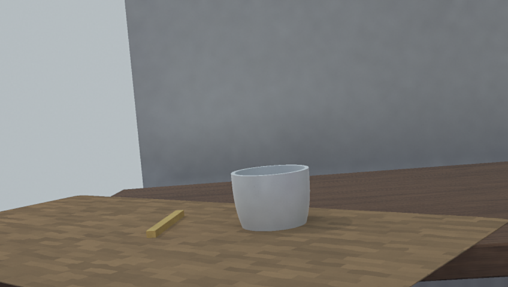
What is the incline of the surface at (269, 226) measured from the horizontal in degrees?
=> 74
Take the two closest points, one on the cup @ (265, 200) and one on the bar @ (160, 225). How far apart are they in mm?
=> 82
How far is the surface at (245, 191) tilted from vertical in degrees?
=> 2
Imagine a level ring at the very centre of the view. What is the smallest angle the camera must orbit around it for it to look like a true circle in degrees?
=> 86
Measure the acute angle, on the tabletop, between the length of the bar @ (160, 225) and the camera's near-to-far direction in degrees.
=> 9
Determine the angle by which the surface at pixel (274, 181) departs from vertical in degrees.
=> 0
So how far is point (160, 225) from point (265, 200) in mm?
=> 126
